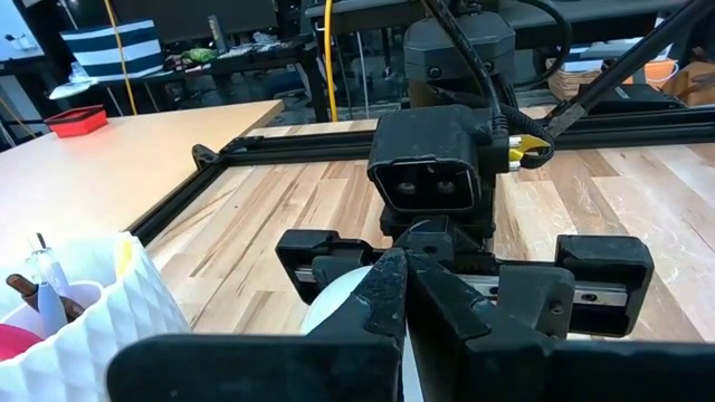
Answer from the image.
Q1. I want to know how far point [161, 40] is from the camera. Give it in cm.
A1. Approximately 242.3 centimetres.

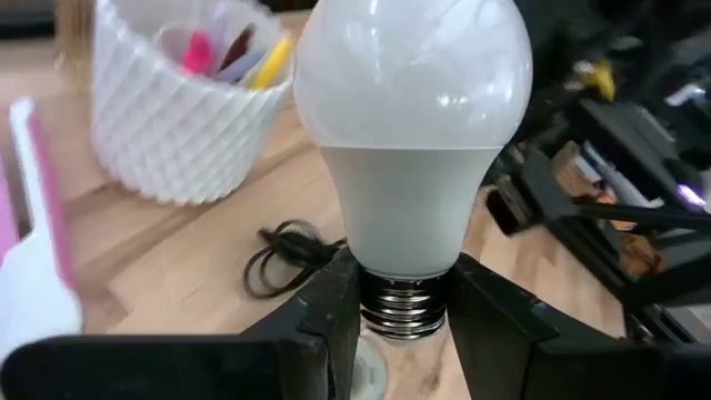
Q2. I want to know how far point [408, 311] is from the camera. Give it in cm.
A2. Approximately 9.5 centimetres.

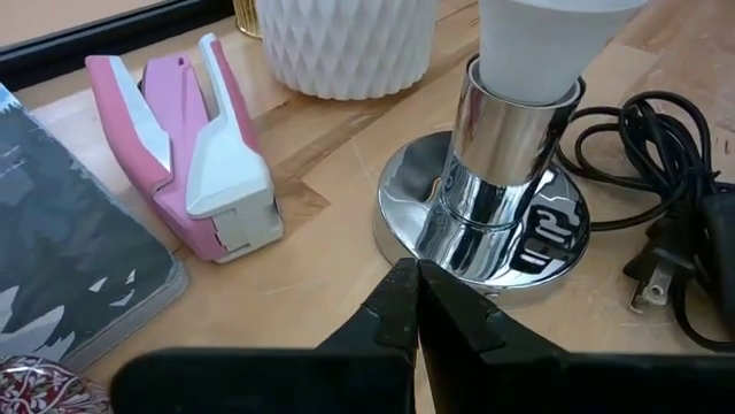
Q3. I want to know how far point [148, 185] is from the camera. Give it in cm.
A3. Approximately 15.4 centimetres.

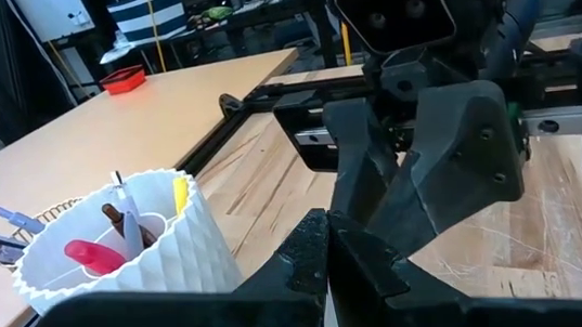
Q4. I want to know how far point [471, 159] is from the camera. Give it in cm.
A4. Approximately 14.7 centimetres.

